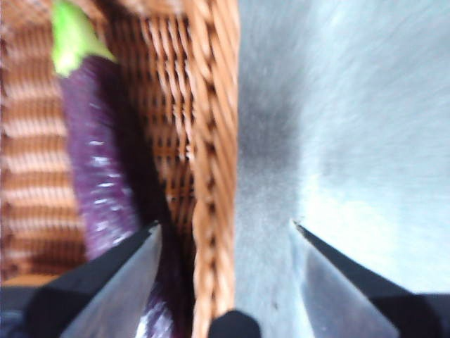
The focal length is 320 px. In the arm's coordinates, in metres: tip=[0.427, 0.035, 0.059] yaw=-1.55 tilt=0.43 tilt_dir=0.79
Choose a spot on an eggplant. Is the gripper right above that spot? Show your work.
Eggplant: at (95, 162)
Where the gripper would land: (230, 229)
Offset right in the image ≈ -0.061 m
Offset up in the image ≈ 0.026 m
Image right, in the arm's axes = (cos(yaw), sin(yaw)) = (cos(-1.55), sin(-1.55)) = (0.021, -1.000)
Image up, in the arm's axes = (-sin(yaw), cos(yaw)) = (1.000, 0.021)
Move = offset right * image right + offset up * image up = -0.061 * (0.021, -1.000) + 0.026 * (1.000, 0.021) = (0.025, 0.062) m
Goal = tip + move = (0.427, 0.035) + (0.025, 0.062) = (0.452, 0.097) m
Distance to move = sqrt(0.025^2 + 0.062^2) = 0.067 m
Lined up (within 0.02 m)? 0.067 >= 0.02, so no
